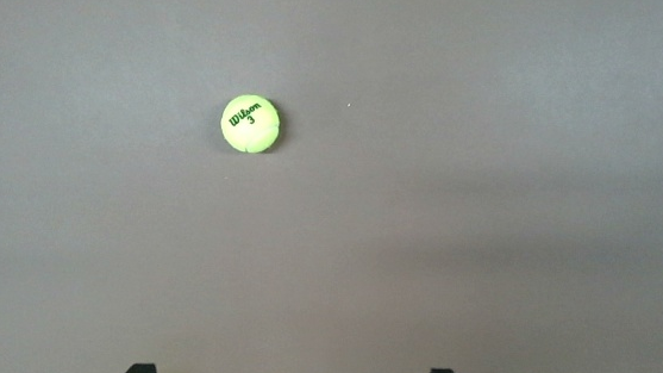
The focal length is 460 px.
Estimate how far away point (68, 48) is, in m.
0.577
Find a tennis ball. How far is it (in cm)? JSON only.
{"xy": [249, 119], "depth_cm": 53.1}
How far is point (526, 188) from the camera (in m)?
0.597
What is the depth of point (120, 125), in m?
0.593
